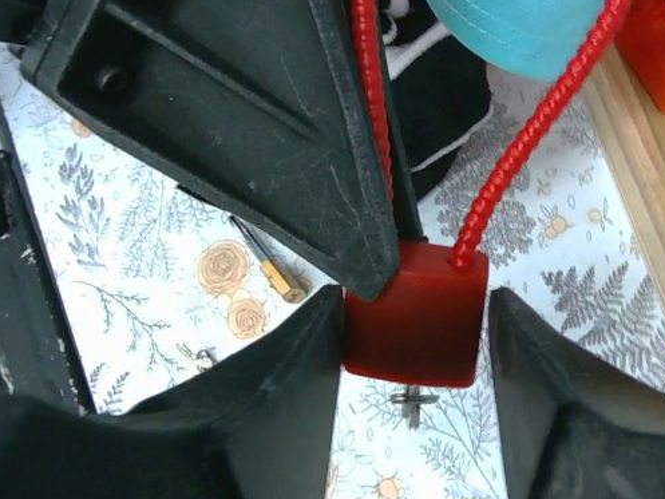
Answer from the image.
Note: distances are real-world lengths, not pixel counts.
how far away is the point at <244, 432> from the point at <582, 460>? 0.037m
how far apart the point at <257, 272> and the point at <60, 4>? 0.292m
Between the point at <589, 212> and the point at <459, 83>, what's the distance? 0.124m
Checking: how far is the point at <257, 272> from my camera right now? 0.405m
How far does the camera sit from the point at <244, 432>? 0.067m
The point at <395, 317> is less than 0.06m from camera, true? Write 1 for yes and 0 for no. 0
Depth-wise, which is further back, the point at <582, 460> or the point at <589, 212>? The point at <589, 212>
